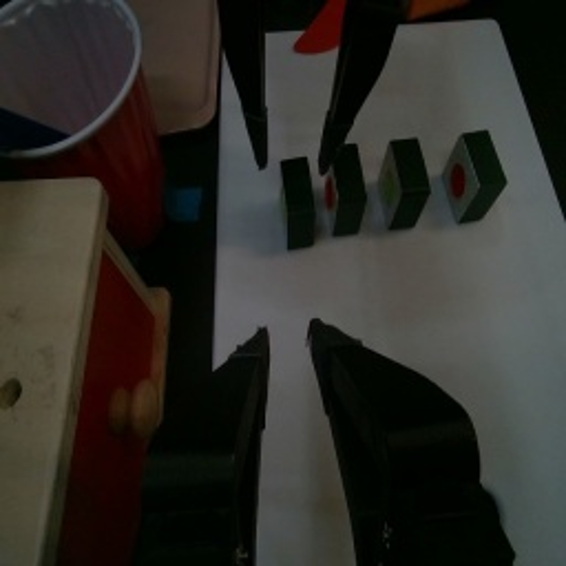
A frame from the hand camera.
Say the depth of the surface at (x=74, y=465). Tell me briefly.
About 13.7 cm from the camera.
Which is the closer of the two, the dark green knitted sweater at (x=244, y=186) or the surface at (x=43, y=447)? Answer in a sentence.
I can't see the dark green knitted sweater here.
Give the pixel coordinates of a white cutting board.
(x=421, y=332)
